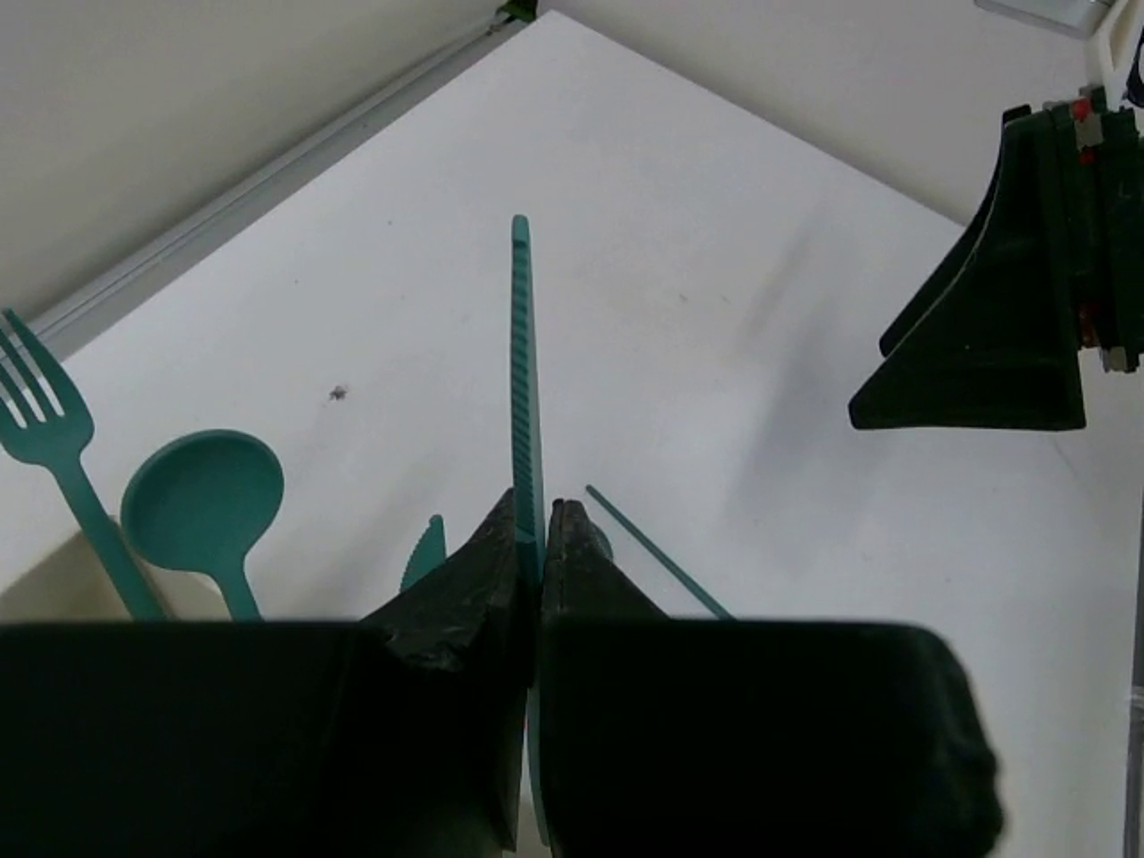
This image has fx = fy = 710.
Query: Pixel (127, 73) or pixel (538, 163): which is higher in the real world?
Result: pixel (127, 73)
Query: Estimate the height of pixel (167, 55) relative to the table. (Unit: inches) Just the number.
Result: 4.2
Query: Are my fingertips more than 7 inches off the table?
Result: Yes
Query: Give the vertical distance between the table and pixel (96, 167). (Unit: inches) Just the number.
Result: 2.4
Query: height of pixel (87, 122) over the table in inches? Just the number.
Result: 3.6
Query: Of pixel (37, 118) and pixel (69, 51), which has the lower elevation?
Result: pixel (37, 118)
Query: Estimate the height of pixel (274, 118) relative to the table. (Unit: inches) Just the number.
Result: 0.9
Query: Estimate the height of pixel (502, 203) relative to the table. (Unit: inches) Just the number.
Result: 0.0
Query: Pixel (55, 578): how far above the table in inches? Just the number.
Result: 6.8
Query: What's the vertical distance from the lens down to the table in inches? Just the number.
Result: 15.8
